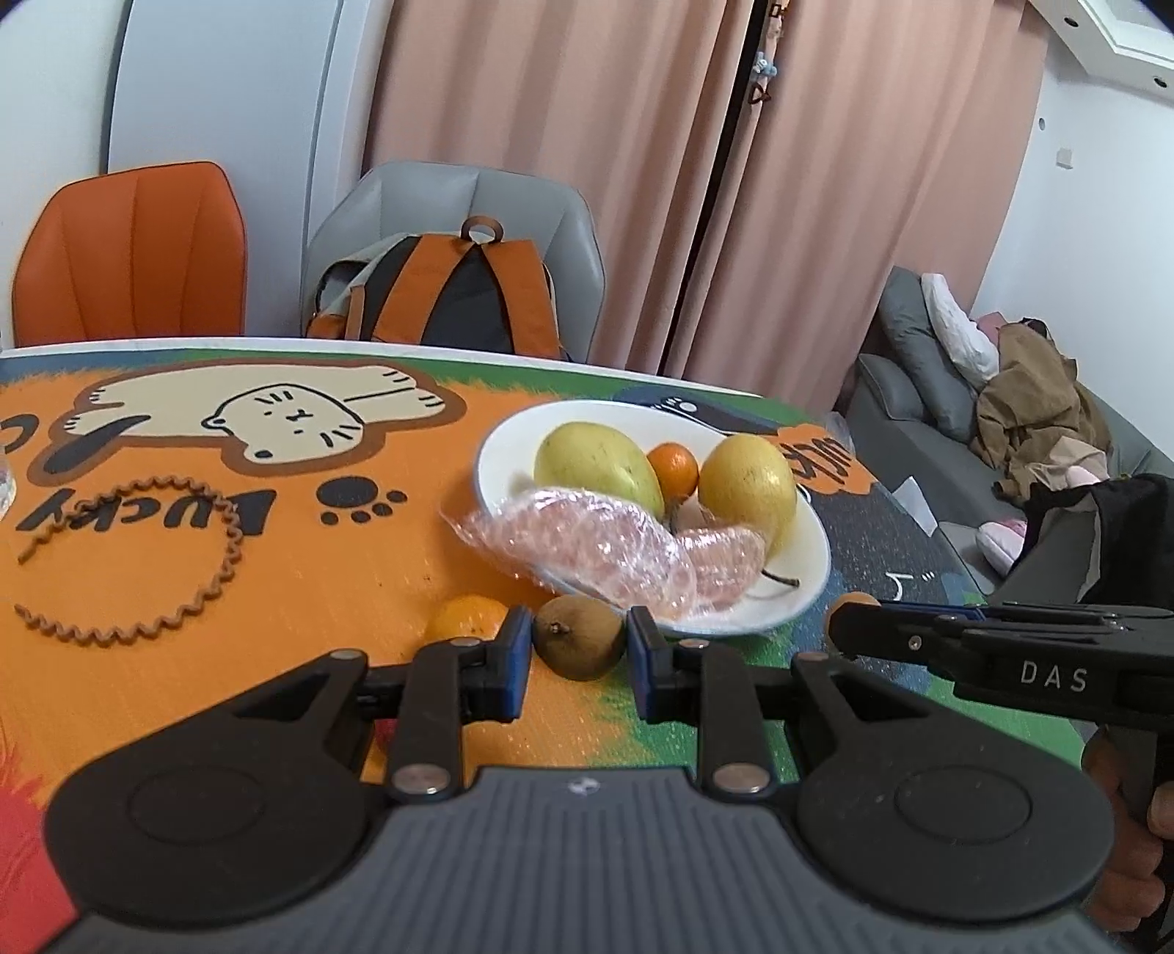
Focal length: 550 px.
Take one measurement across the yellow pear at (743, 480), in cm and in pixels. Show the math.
Real size ≈ 6.4 cm
Edge pixels: (713, 450), (790, 527)
Size in pixels = sqrt((790 - 713)^2 + (527 - 450)^2) = 109 px
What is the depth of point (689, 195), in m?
1.399
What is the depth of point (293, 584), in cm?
23.5
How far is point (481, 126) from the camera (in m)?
1.209
